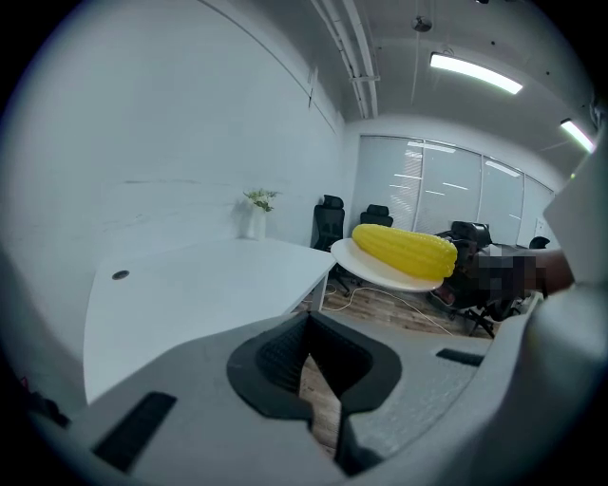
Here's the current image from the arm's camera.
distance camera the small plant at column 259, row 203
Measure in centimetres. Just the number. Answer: 82.7
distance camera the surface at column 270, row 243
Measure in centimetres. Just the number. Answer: 84.9
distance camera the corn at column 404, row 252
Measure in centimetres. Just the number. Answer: 15.5
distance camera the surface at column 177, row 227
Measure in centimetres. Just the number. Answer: 54.0
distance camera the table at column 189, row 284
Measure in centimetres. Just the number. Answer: 34.5
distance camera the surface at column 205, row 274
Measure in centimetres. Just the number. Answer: 41.2
